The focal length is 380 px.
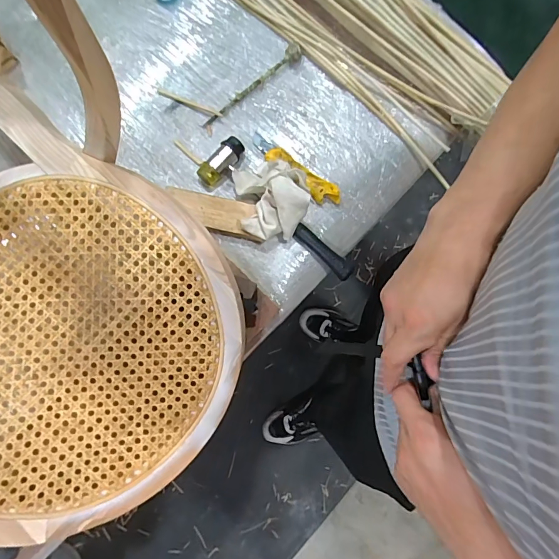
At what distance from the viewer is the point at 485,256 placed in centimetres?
33.0

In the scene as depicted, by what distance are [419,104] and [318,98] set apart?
16.6 centimetres

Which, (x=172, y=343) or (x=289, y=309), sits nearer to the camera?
(x=172, y=343)

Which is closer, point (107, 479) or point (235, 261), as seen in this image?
point (107, 479)

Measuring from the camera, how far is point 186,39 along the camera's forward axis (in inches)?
24.94

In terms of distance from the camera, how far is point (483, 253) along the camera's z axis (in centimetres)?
32.9

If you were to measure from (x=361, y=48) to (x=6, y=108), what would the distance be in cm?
53.5

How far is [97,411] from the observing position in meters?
0.489

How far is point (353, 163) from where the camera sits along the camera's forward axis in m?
0.615

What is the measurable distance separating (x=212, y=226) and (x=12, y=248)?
255 mm

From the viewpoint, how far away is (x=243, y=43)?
2.075ft

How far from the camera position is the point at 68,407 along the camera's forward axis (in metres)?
0.481

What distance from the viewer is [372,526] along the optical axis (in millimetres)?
1262

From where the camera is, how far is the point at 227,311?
19.45 inches

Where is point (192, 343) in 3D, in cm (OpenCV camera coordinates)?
(-11.2, 8.0, 49.5)

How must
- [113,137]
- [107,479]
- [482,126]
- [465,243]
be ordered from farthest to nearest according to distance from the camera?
[482,126], [107,479], [113,137], [465,243]

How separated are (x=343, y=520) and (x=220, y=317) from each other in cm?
107.8

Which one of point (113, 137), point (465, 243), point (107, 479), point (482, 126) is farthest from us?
point (482, 126)

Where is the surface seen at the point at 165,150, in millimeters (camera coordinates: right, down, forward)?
(-185, -210, 606)

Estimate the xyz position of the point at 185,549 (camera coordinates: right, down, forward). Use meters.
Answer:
(-0.286, 0.813, 1.218)

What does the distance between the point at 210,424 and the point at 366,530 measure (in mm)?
1017

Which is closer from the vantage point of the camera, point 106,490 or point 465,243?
point 465,243

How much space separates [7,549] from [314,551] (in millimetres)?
1025
